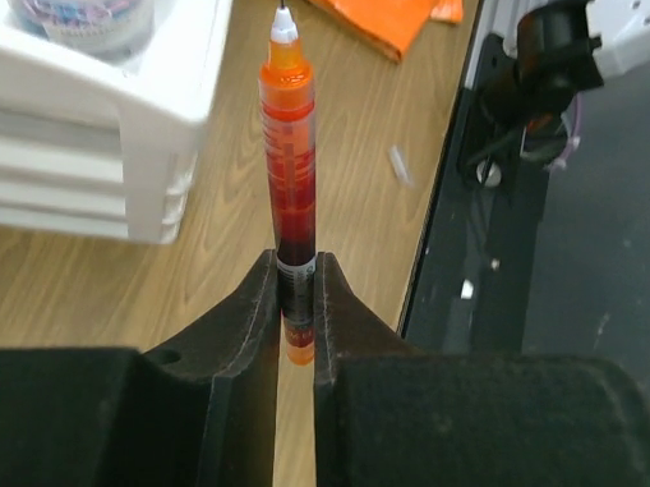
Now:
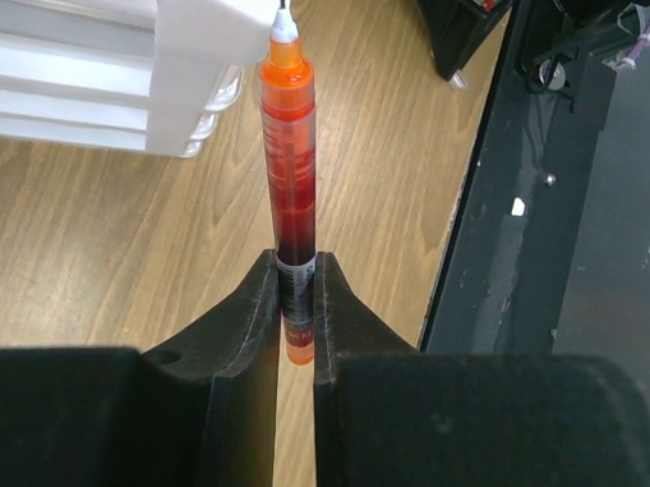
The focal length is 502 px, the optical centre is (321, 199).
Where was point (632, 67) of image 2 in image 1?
[563, 167]
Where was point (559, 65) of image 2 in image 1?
[494, 166]
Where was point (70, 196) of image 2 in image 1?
[61, 277]
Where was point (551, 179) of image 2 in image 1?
[495, 264]
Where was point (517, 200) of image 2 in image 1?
[466, 282]
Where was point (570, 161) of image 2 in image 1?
[512, 248]
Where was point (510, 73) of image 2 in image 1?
[451, 173]
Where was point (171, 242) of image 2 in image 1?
[146, 318]
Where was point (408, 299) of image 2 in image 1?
hidden
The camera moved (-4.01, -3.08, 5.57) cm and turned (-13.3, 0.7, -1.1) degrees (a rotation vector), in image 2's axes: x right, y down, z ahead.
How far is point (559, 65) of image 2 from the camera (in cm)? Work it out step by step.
Match in image 1: (494, 166)
Lens distortion: small
Without the rotation = (494, 166) rotated by (13.3, -0.7, 1.1) degrees = (496, 49)
Shift in x = 496 - 559 = -63 px
Pixels from centre = 496 - 321 = 175 px
Depth = (focal length * move right - pixels from centre * move ahead) / shift = (502 * (-4.01) - 175 * 5.57) / (-63) = (-2013.02 - 974.75) / (-63) = -2987.77 / (-63) = 47.4 cm
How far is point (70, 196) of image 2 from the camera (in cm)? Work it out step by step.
Match in image 1: (61, 277)
Lens distortion: small
Without the rotation = (61, 277) rotated by (13.3, -0.7, 1.1) degrees = (55, 155)
Shift in y = 155 - 196 = -41 px
Pixels from centre = 155 - 199 = -44 px
Depth = (focal length * move down - pixels from centre * move ahead) / shift = (502 * (-3.08) - (-44) * 5.57) / (-41) = (-1546.16 - (-245.08)) / (-41) = -1301.08 / (-41) = 31.7 cm
